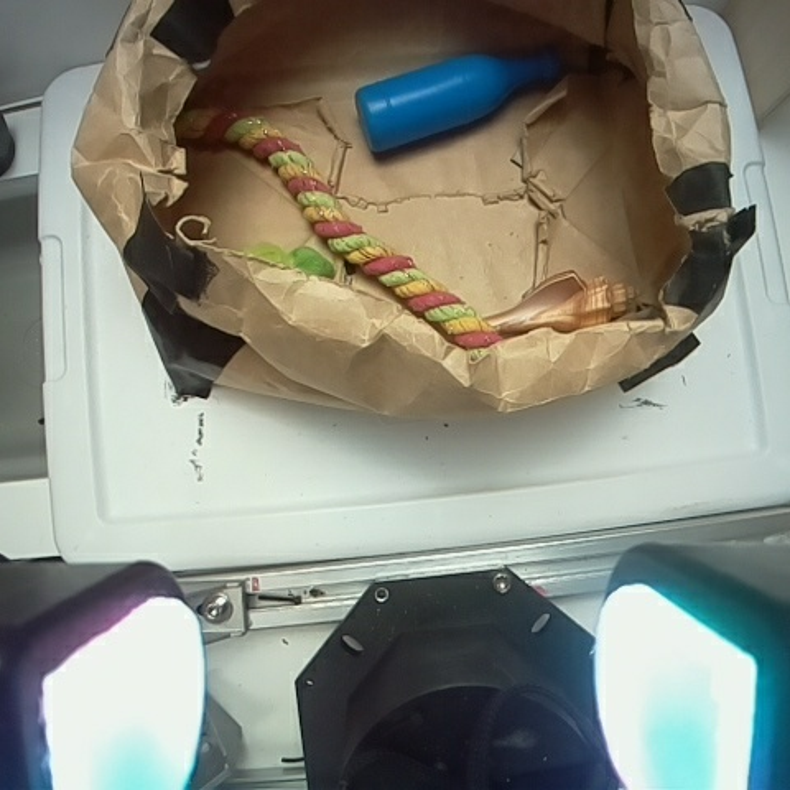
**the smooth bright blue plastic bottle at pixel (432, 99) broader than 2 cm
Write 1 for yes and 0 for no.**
1

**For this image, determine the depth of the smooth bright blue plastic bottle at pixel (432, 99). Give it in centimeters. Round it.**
About 28 cm from the camera.

